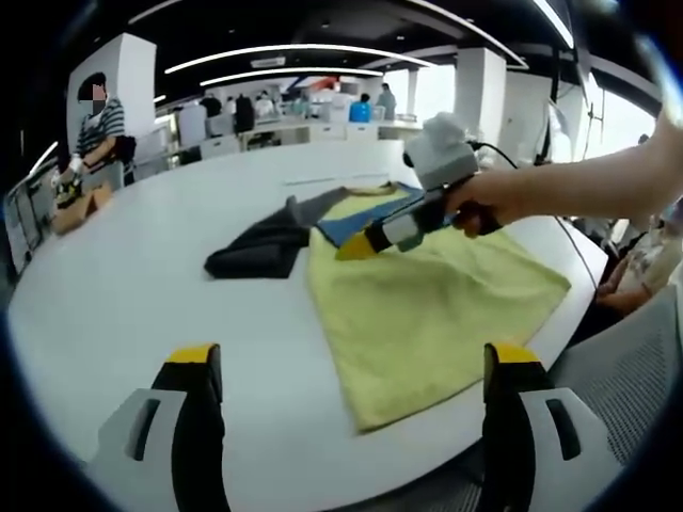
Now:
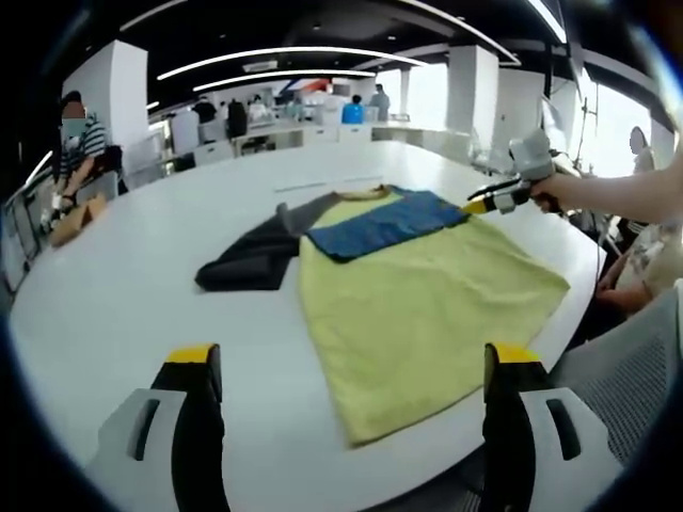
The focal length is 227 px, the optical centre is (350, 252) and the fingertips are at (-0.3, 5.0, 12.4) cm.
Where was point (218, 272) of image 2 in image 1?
[227, 259]
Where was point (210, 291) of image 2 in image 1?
[219, 278]
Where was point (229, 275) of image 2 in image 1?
[239, 263]
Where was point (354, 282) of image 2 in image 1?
[362, 273]
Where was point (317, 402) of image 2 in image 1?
[325, 389]
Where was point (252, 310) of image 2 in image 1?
[261, 298]
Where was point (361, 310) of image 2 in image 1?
[369, 300]
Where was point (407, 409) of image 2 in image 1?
[413, 396]
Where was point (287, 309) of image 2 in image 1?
[296, 298]
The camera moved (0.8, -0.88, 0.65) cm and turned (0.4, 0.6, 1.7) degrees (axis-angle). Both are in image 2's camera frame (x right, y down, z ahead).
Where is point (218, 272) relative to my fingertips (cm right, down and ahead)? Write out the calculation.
Match in image 1: (227, 259)
Lens distortion: too large to triangulate
Depth by eye ≈ 24.9 cm
Right of the camera ≈ -16.7 cm
Down from the camera ≈ 2.5 cm
Offset = (right, down, depth) − fingertips = (-16.7, 2.5, 24.9) − (-0.3, 5.0, 12.4) = (-16.4, -2.5, 12.5) cm
Between the fingers? no
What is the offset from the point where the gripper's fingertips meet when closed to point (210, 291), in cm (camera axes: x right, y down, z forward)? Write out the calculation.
Match in image 1: (219, 278)
Lens distortion: too large to triangulate
Depth by eye ≈ 24.8 cm
Right of the camera ≈ -18.0 cm
Down from the camera ≈ 5.1 cm
Offset = (right, down, depth) − fingertips = (-18.0, 5.1, 24.8) − (-0.3, 5.0, 12.4) = (-17.7, 0.1, 12.4) cm
Between the fingers? no
